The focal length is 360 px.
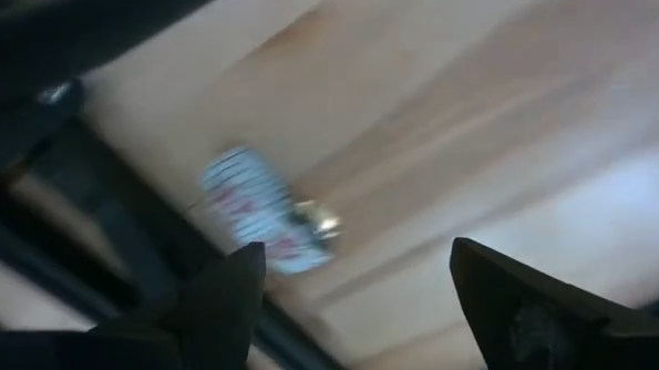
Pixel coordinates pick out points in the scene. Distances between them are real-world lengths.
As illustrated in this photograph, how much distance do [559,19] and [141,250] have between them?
0.678 ft

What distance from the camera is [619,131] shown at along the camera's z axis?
0.606 ft

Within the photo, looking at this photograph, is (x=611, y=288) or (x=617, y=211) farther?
(x=611, y=288)

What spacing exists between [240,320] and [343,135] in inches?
4.22

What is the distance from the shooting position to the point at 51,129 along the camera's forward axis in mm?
134

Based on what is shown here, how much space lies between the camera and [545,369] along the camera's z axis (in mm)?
67

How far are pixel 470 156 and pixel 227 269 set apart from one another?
143 mm

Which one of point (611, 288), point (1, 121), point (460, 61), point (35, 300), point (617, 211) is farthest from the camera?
point (611, 288)

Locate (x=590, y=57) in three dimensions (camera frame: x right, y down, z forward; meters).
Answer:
(0.120, -0.059, 0.163)

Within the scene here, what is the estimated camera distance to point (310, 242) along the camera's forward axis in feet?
0.575

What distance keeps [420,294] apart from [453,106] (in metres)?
0.125

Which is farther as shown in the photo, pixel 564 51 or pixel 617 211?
pixel 617 211

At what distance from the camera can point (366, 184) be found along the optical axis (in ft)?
0.609

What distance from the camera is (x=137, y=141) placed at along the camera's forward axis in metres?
0.162

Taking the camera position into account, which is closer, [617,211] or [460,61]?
[460,61]

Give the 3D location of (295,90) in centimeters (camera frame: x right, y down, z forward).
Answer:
(-1.5, -4.1, 15.8)

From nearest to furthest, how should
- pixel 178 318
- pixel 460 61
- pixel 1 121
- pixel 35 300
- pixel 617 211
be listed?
pixel 178 318
pixel 1 121
pixel 460 61
pixel 35 300
pixel 617 211

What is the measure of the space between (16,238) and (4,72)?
8.2cm

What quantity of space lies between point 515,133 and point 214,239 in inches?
6.54

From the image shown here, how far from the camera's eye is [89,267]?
0.564 ft

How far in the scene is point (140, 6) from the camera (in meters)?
0.131

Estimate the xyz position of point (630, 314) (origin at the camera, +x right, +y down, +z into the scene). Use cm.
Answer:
(5.3, 2.3, 6.2)

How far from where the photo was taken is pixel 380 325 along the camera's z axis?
0.243 m
